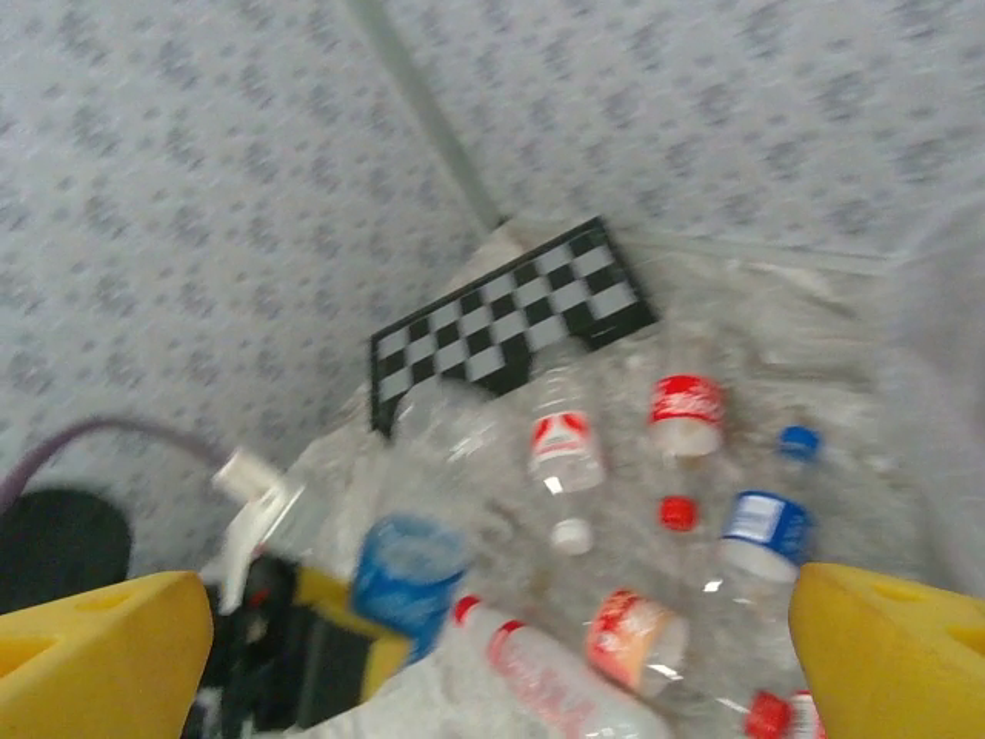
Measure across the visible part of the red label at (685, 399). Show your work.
Actual size ≈ 5.7 cm
Endpoints: (654, 398), (721, 401)
Size in pixels = √((721 - 654)² + (401 - 398)²) = 67 px
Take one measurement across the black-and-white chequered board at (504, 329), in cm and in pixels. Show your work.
Actual size ≈ 34.6 cm
Endpoints: (371, 396), (627, 268)
Size in pixels = √((627 - 371)² + (396 - 268)²) = 286 px
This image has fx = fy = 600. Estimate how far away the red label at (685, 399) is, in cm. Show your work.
Depth = focal length · actual size / size in pixels = 600 · 5.7 / 67 = 51.0 cm
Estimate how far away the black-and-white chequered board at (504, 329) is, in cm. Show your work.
Depth = focal length · actual size / size in pixels = 600 · 34.6 / 286 = 72.6 cm
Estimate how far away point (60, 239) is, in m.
0.62
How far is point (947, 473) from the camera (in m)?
0.18
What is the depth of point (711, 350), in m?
0.61
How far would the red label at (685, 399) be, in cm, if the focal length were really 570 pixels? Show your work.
Depth = focal length · actual size / size in pixels = 570 · 5.7 / 67 = 48.5 cm
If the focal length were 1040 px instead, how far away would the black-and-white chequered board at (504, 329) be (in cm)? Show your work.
Depth = focal length · actual size / size in pixels = 1040 · 34.6 / 286 = 125.8 cm
